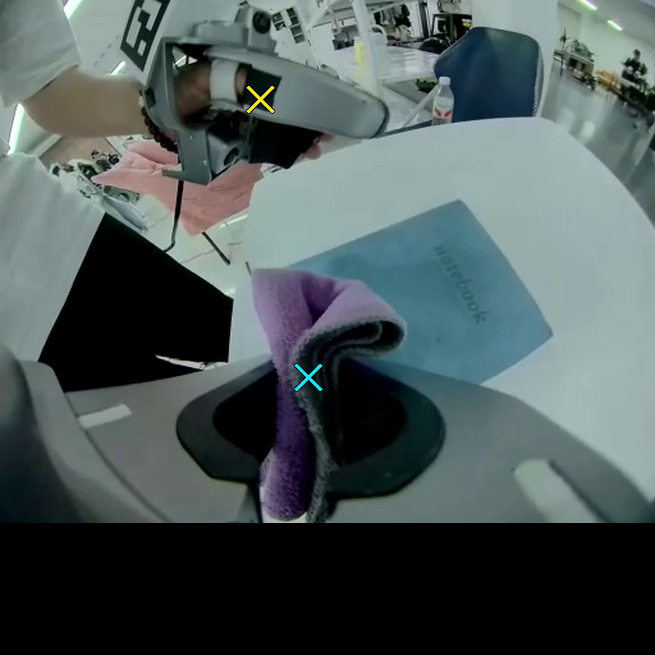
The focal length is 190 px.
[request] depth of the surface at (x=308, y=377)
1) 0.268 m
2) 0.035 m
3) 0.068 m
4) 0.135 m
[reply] 3)
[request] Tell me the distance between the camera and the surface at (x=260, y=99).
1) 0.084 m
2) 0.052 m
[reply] 1)
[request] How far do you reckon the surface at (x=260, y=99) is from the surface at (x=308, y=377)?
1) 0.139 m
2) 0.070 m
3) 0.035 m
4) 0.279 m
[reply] 1)
